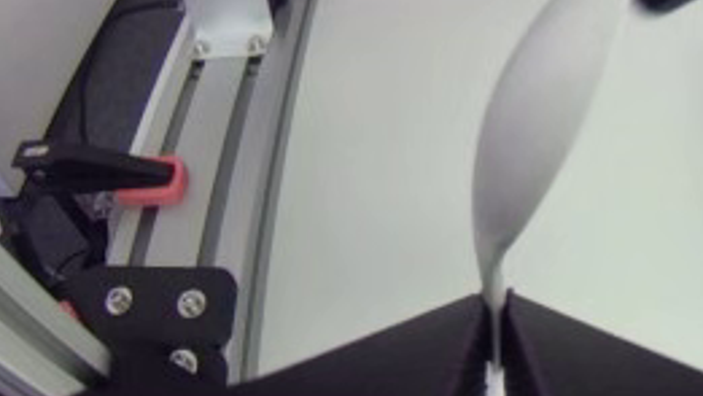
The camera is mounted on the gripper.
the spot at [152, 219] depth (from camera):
319 millimetres
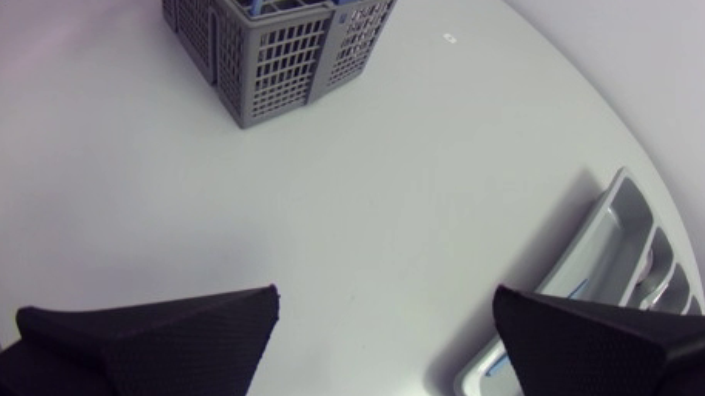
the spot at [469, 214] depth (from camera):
317 millimetres
